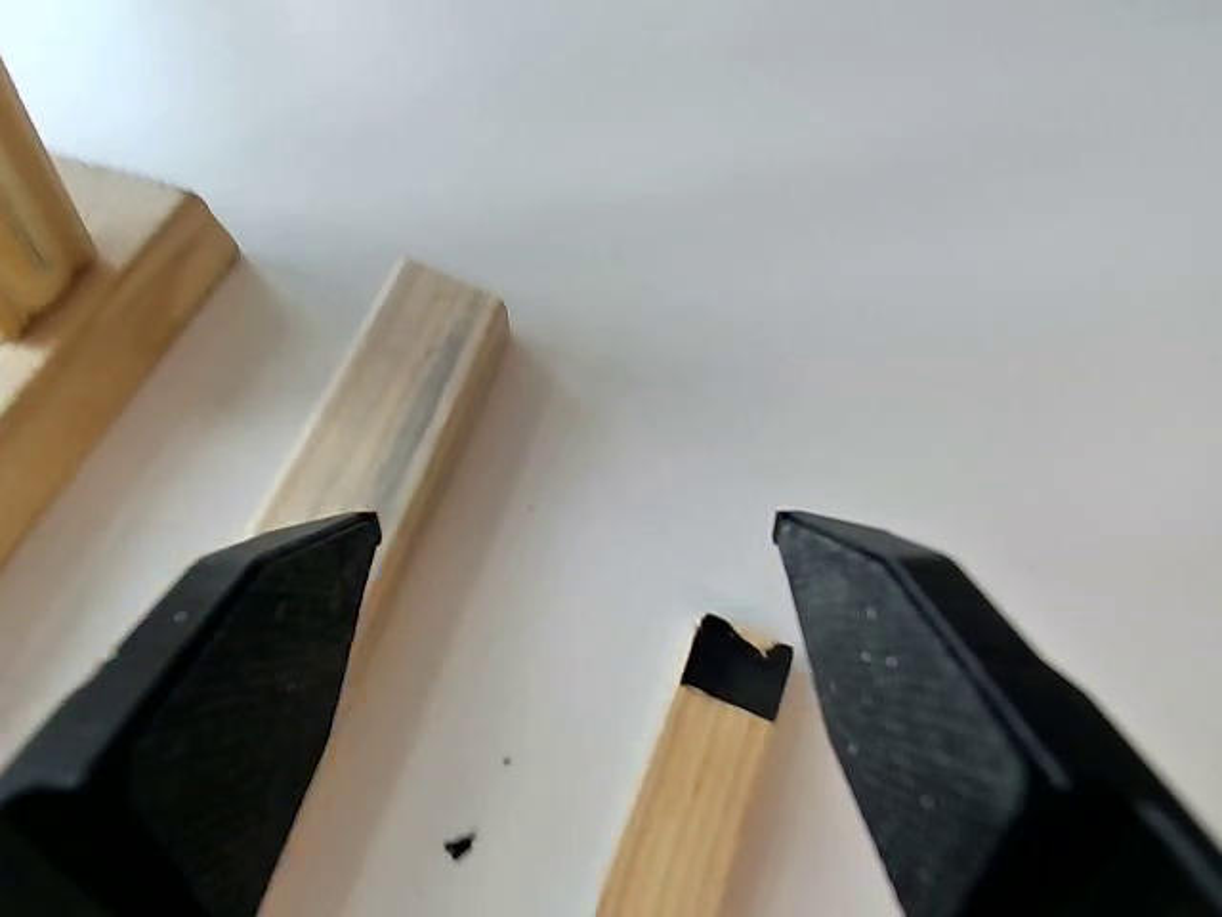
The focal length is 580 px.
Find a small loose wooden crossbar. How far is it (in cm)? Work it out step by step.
Pixel: (697, 784)
Opposite edges: (650, 764), (749, 799)
Size in the image = √((749 − 650)² + (799 − 764)²) = 105 px
Physical size ≈ 2.5 cm
Depth = focal length × physical size ÷ size in the image = 580 × 2.5 ÷ 105 = 13.8 cm
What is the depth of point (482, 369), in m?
0.178
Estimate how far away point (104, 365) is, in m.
0.165
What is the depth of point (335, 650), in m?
0.086
